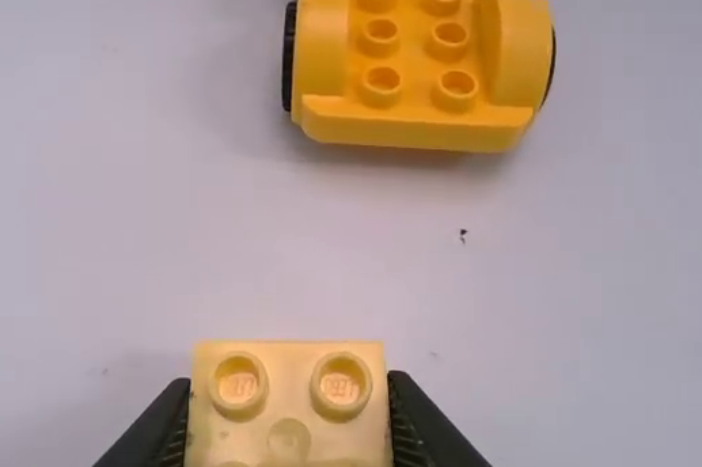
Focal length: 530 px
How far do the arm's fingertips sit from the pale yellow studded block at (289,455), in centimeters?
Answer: 1.5
